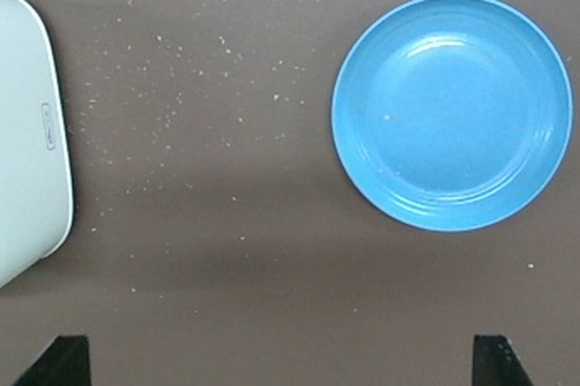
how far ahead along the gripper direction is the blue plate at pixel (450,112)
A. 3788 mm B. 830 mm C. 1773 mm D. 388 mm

D

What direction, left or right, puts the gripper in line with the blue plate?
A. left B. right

B

